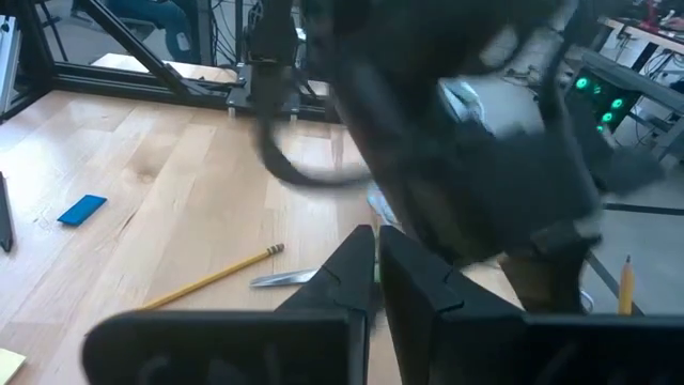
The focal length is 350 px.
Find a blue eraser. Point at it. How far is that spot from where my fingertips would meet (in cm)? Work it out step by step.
Where the fingertips would meet: at (375, 248), depth ≈ 10.9 cm
Blue eraser: at (81, 210), depth ≈ 37.8 cm
Forward = object depth − fingertip depth = 37.8 − 10.9 = 26.9 cm
Right of the fingertips ≈ -29.7 cm
Down from the fingertips ≈ 0.4 cm
Straight-line distance = √(forward² + right² + down²) = √(26.9² + (-29.7)² + 0.4²) = 40.1 cm
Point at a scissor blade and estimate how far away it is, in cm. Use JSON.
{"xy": [295, 277], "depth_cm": 35.8}
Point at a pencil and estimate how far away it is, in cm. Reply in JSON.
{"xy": [274, 249], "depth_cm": 38.0}
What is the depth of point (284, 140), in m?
0.57
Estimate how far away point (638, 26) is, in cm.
275.1
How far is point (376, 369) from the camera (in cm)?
29.8
